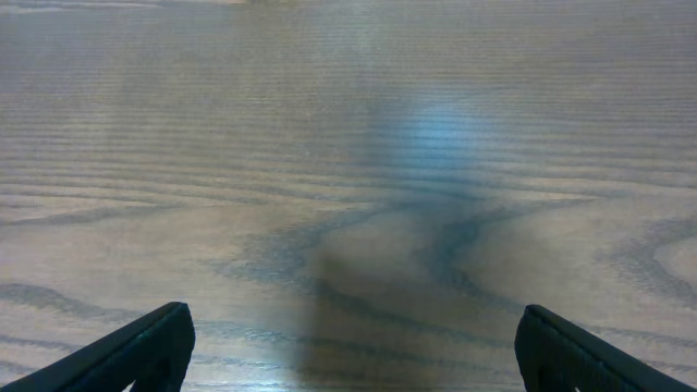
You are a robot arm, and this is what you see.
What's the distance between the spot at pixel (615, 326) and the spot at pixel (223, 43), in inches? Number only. 12.3
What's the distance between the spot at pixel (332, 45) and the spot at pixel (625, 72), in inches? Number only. 8.1
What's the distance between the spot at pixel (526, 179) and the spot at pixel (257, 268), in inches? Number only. 6.7
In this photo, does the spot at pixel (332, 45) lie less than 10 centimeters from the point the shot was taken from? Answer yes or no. no
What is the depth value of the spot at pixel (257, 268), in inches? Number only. 8.0
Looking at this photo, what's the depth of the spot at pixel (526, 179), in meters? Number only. 0.215
